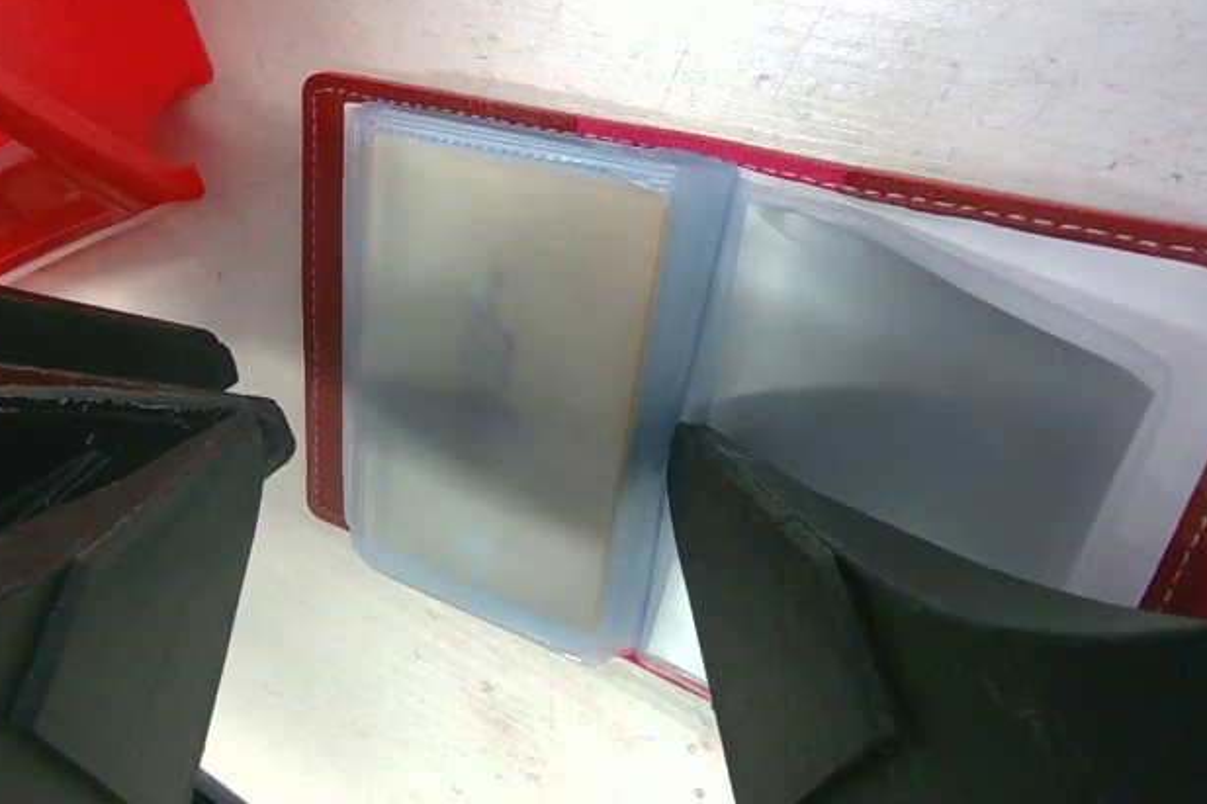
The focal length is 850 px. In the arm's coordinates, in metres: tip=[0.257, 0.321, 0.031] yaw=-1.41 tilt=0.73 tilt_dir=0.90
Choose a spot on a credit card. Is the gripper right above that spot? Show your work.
Credit card: at (507, 374)
Spot straight below the gripper: (475, 428)
Error right in the picture ≈ 0.007 m
Error up in the picture ≈ 0.012 m
Picture right, in the arm's axes = (cos(yaw), sin(yaw)) = (cos(-1.41), sin(-1.41)) = (0.160, -0.987)
Picture up, in the arm's axes = (-sin(yaw), cos(yaw)) = (0.987, 0.160)
Move = error right · picture right + error up · picture up = 0.007 · (0.160, -0.987) + 0.012 · (0.987, 0.160) = (0.013, -0.005) m
Target = tip + move = (0.257, 0.321) + (0.013, -0.005) = (0.270, 0.316) m
Length of the move = √(0.013² + (-0.005)²) = 0.014 m
Lined up (within 0.02 m)? 0.014 < 0.02, so yes
